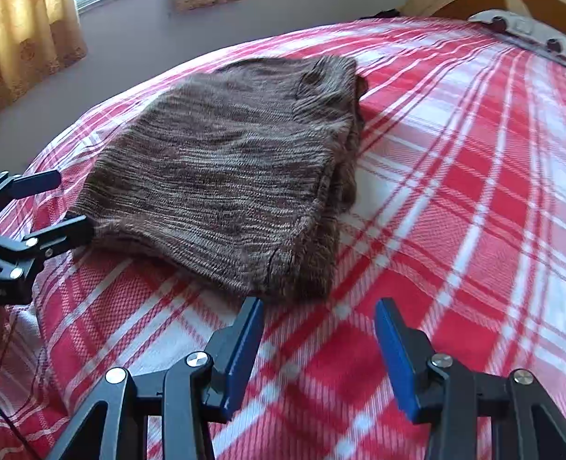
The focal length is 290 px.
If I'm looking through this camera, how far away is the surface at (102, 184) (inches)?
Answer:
It's 7.4 inches away.
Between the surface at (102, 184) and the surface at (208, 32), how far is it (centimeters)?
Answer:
It comes to 137.6 centimeters.
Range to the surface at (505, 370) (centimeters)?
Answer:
I'd say 9.5 centimeters.
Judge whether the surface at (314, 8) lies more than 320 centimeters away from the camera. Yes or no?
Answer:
No
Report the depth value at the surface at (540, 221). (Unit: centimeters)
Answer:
Around 15.3 centimeters.
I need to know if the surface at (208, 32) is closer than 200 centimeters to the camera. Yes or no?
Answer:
Yes
